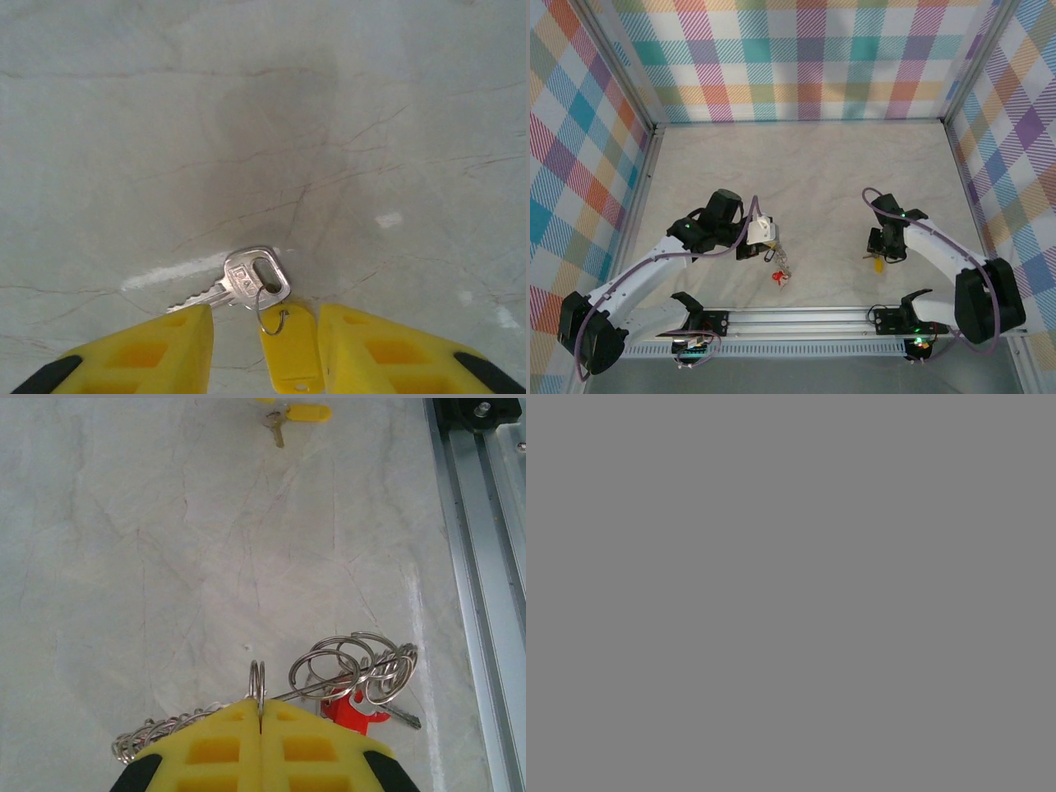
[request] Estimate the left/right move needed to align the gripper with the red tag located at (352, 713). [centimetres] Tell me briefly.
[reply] Something like 6.3 centimetres to the right.
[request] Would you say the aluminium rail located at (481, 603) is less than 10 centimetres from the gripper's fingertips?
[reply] no
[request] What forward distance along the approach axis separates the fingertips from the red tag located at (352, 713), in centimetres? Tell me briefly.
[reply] Around 9.3 centimetres forward.
